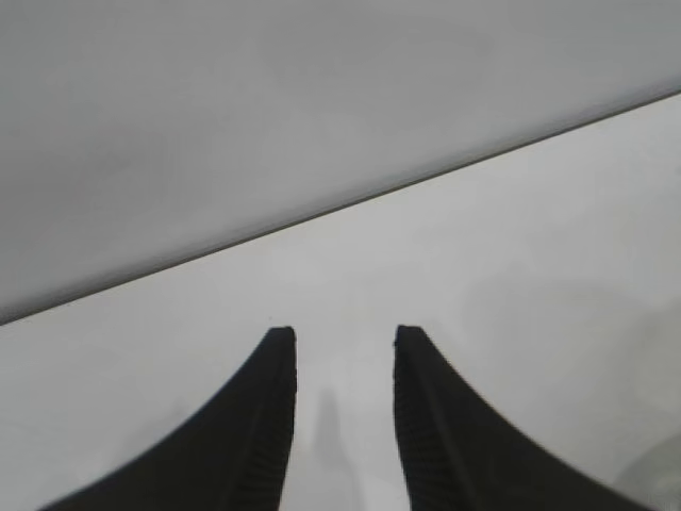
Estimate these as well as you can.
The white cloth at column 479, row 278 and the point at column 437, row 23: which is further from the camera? That would be the white cloth at column 479, row 278.
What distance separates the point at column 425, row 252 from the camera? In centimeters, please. It's roughly 29.7 cm from the lens.
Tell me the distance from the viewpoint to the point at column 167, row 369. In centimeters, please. 26.1 cm from the camera.
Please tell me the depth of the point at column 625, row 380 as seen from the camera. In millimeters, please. Somewhere near 266 mm.
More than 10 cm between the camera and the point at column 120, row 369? yes
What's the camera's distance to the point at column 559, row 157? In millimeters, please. Somewhere near 337 mm.
